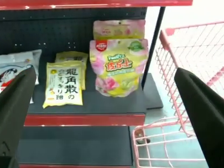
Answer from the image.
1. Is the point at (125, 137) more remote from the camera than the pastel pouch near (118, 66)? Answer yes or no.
yes
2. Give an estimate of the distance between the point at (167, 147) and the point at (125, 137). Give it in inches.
9.6 in
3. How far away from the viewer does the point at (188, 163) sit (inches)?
38.9 in
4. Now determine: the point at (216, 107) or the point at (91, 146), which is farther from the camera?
the point at (91, 146)
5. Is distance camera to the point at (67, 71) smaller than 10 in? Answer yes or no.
no
